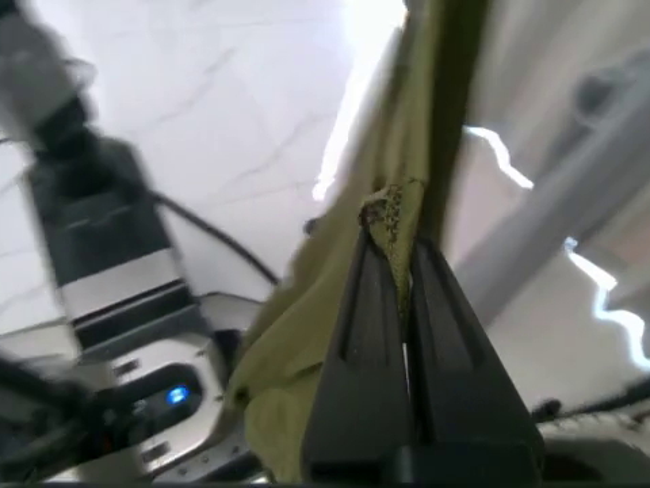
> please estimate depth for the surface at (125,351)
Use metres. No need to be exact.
approx. 0.54 metres
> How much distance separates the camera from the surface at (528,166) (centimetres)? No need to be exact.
approx. 148 centimetres
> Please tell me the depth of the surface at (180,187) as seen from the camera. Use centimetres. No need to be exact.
approx. 128 centimetres
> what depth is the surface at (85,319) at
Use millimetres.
approx. 540 millimetres
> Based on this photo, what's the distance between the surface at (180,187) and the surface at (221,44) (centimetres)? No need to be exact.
approx. 68 centimetres
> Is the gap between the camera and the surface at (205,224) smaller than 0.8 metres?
nope
